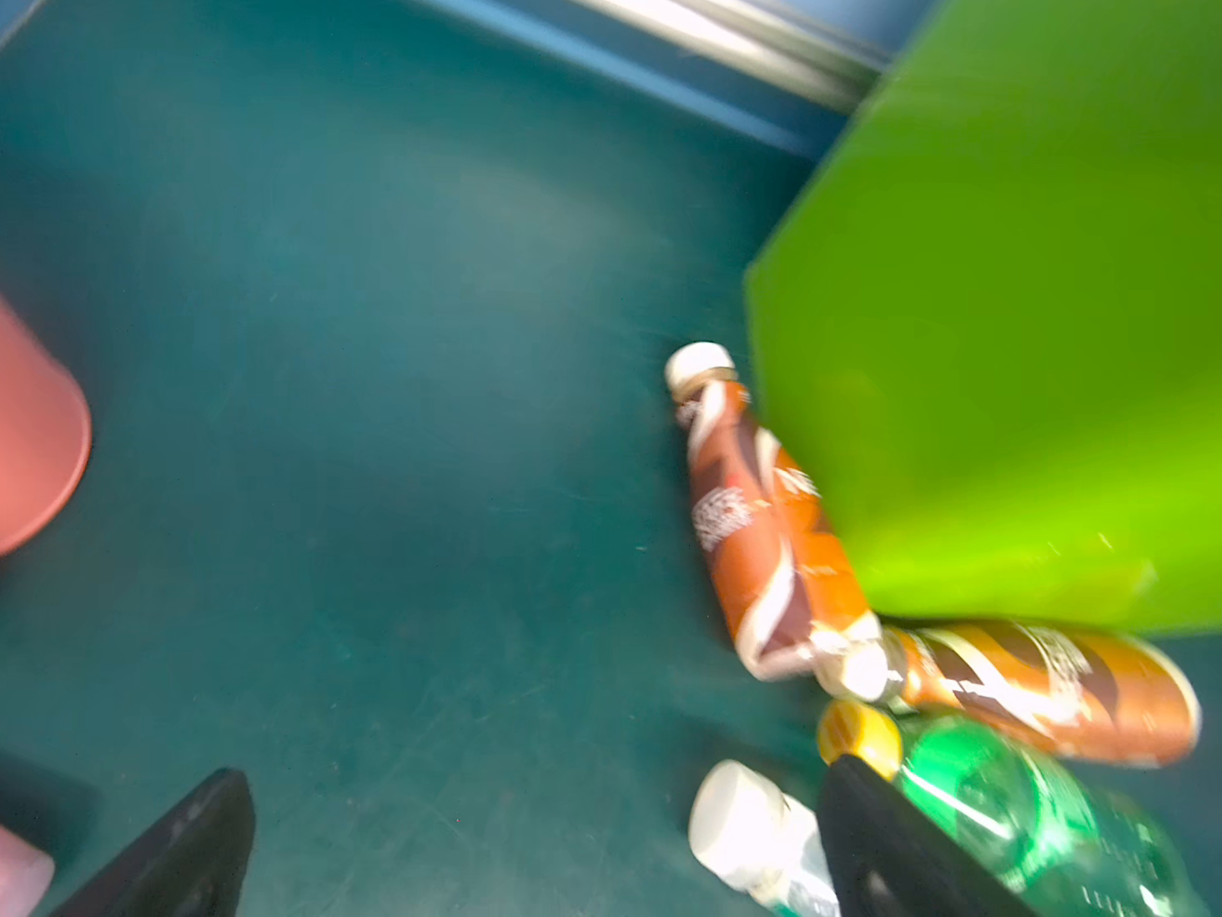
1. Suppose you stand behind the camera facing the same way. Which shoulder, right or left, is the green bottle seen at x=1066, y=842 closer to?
right
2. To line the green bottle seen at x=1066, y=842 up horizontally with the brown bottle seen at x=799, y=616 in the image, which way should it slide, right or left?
left
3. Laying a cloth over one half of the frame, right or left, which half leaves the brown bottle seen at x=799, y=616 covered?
right
